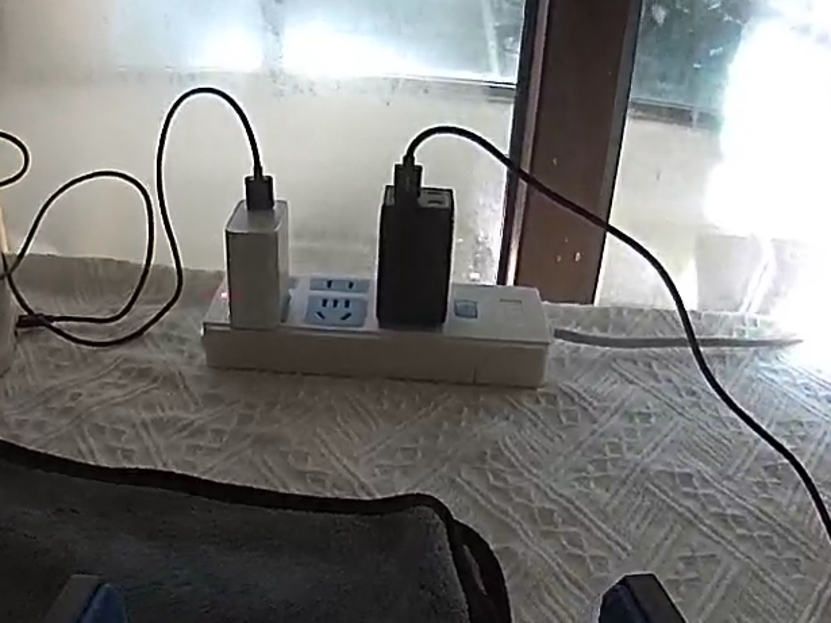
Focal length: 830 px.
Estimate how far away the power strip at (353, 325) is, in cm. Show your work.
Actual size ≈ 18.9 cm
Edge pixels: (204, 316), (550, 338)
Size in the image = √((550 − 204)² + (338 − 316)²) = 347 px
Distance from the camera = focal length × actual size / size in the image = 830 × 18.9 / 347 = 45.2 cm
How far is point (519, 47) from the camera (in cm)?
57.7
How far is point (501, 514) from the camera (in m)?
0.359
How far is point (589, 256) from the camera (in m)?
0.605
